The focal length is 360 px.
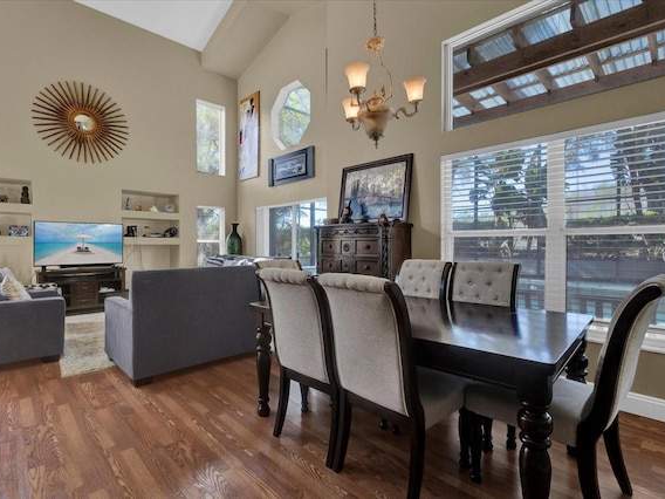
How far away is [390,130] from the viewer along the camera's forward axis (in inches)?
161

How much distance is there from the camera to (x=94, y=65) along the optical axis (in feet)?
18.9

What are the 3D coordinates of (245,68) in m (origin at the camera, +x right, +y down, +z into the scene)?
(-1.74, -3.58, 7.11)

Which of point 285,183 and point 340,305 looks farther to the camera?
point 285,183

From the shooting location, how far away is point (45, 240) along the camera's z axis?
17.4ft

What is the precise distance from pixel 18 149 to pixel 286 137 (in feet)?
13.1

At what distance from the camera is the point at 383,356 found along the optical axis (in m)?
1.53

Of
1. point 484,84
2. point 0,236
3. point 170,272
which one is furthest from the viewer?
point 0,236

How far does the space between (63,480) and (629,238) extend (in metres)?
3.74

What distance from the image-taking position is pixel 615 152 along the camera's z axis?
2.70 meters

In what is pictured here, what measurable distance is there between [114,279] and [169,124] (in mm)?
2946

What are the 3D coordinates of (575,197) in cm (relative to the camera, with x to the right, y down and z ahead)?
(188, -41, 289)

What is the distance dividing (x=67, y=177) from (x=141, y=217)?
1211 mm

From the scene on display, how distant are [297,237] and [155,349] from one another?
3.49 metres

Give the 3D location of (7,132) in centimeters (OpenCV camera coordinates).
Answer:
(-468, -168, 504)

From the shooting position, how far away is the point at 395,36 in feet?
13.2

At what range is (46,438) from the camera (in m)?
2.03

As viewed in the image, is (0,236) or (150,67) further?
(150,67)

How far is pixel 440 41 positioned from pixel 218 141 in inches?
198

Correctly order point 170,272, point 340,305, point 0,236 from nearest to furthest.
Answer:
point 340,305 → point 170,272 → point 0,236

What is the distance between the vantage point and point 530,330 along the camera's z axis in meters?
1.69

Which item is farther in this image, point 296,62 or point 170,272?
point 296,62

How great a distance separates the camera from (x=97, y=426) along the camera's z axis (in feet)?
7.11
